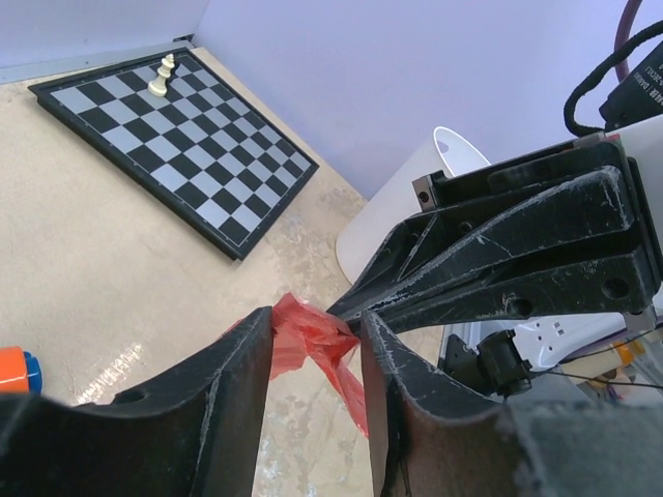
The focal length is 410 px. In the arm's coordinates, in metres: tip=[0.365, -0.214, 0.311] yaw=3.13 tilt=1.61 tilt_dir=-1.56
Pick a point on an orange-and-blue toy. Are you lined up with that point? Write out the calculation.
Orange-and-blue toy: at (19, 367)
Spot straight below the gripper: (309, 323)
Gap right in the picture ≈ -0.100 m
Gap up in the picture ≈ 0.057 m (measured in the arm's xy plane; from this camera angle, the point appears below the landing spot)
Picture right, in the arm's axes = (cos(yaw), sin(yaw)) = (cos(3.13), sin(3.13)) = (-1.000, 0.012)
Picture up, in the arm's axes = (-sin(yaw), cos(yaw)) = (-0.012, -1.000)
Move = gap right · picture right + gap up · picture up = -0.100 · (-1.000, 0.012) + 0.057 · (-0.012, -1.000) = (0.099, -0.058) m
Target = tip + move = (0.365, -0.214) + (0.099, -0.058) = (0.464, -0.272) m
Length of the move = √(0.099² + (-0.058)²) = 0.115 m
Lined up (within 0.02 m)? 0.115 ≥ 0.02, so no
